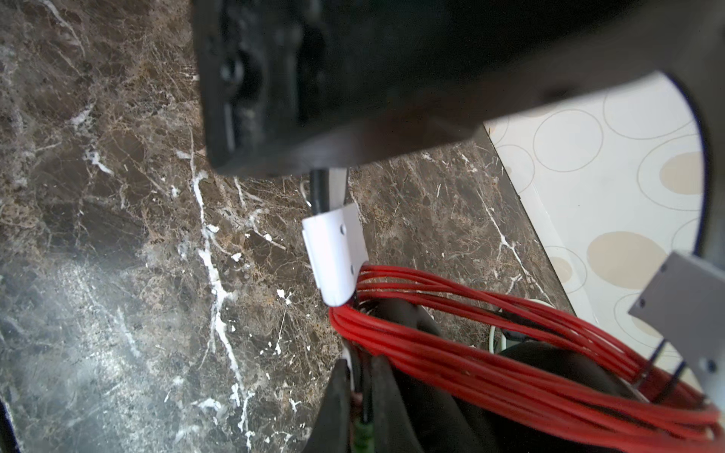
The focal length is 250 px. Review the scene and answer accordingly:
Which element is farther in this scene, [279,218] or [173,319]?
[279,218]

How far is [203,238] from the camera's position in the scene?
0.911ft

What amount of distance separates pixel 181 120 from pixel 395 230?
0.30 meters

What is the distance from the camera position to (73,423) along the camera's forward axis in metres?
0.21

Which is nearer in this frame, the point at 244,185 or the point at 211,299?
the point at 211,299

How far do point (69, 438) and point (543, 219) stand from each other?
72.3cm

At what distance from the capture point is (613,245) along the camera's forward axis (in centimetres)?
45.7

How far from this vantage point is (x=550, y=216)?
1.714ft

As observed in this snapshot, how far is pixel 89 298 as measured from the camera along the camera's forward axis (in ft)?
0.76

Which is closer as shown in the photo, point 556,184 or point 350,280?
point 350,280

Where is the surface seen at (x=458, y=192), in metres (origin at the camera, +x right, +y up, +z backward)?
(0.173, 0.051, -0.453)

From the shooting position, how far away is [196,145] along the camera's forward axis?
11.69 inches

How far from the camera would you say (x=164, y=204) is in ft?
0.89

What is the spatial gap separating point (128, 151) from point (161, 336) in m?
0.18

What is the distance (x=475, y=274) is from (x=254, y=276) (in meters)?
0.34

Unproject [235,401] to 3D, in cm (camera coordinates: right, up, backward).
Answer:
(-12.8, -16.8, -25.6)

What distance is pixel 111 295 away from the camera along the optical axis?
0.778ft

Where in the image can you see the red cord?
[431, 353]
